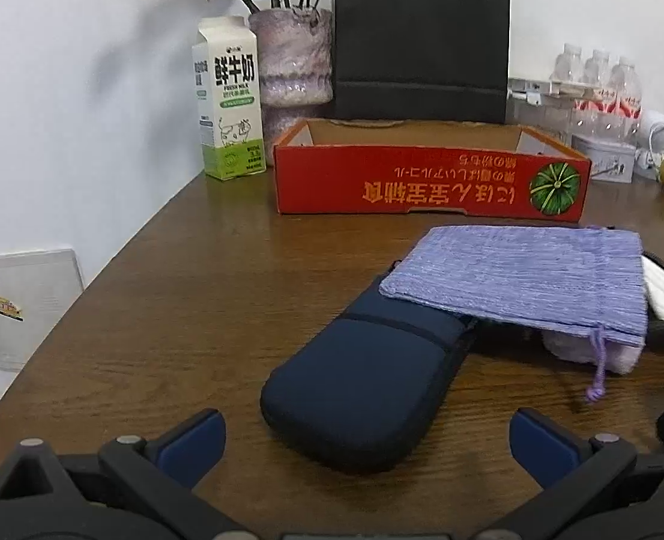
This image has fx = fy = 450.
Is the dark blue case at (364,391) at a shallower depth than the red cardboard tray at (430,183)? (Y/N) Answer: Y.
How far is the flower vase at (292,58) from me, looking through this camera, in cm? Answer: 57
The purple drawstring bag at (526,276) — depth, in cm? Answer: 23
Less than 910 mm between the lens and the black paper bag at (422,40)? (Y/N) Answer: Y.
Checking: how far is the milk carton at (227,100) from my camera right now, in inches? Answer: 22
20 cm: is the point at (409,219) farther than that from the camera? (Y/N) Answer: Y.
